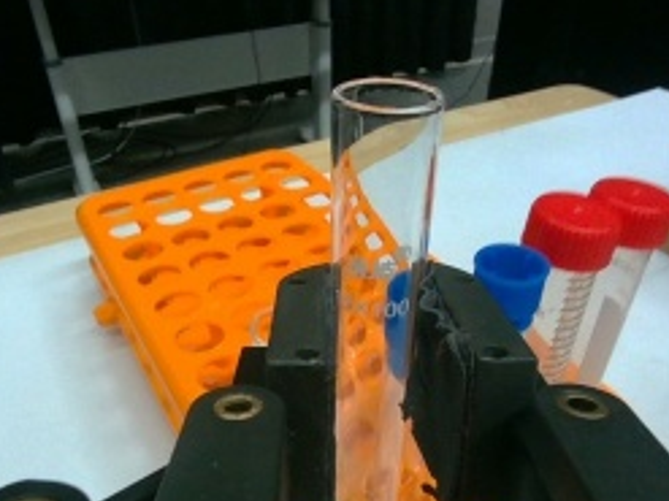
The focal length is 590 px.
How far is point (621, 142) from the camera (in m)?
0.47
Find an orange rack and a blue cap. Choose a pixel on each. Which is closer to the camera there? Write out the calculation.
Orange rack: pixel (201, 234), depth ≈ 27.6 cm
Blue cap: pixel (513, 266), depth ≈ 13.1 cm
Depths: 13.1 < 27.6
Closer: blue cap
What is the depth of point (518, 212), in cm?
37.9
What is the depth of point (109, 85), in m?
1.56
